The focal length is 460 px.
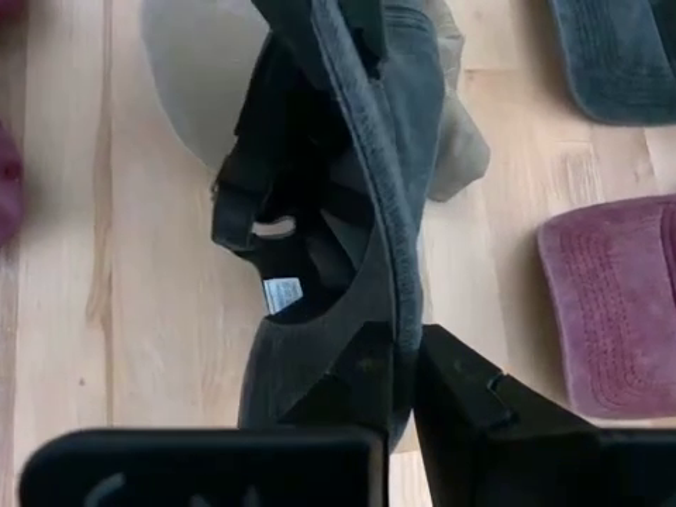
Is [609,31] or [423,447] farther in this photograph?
[609,31]

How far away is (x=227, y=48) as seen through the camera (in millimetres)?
252

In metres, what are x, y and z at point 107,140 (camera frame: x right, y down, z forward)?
(-0.136, -0.067, 0.275)

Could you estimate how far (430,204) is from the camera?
0.30 m

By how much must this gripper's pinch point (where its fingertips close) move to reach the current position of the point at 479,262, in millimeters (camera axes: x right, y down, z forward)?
(78, -13, 187)

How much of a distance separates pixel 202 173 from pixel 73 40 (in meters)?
0.12

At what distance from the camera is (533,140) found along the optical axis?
32.1 cm

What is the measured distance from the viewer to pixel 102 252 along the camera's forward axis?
26.1cm

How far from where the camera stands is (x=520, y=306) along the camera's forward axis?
293 millimetres

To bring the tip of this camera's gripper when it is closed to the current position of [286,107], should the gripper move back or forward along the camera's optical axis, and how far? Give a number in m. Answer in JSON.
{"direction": "forward", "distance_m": 0.040}

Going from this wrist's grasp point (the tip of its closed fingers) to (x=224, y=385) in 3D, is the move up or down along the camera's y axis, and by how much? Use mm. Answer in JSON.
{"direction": "down", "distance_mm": 54}

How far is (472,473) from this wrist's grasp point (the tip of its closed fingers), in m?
0.05

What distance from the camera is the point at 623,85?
31.7 cm

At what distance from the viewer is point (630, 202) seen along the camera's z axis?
1.015 feet

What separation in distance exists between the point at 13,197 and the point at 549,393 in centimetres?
32.2

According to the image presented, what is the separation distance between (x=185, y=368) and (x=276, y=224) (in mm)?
127

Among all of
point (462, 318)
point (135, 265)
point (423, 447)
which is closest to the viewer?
point (423, 447)

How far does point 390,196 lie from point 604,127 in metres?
0.32

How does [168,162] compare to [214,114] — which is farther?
[168,162]

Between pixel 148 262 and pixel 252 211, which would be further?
pixel 148 262

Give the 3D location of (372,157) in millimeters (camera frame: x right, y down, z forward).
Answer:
(7, -18, 86)

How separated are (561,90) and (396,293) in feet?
1.03

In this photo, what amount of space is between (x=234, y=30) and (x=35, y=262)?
0.17m

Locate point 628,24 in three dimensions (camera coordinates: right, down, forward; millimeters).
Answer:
(202, -159, 308)

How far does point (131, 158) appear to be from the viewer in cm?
27.5

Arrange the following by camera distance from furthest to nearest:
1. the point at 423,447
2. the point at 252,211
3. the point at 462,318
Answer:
the point at 462,318 → the point at 252,211 → the point at 423,447

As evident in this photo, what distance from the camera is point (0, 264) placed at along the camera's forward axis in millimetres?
253
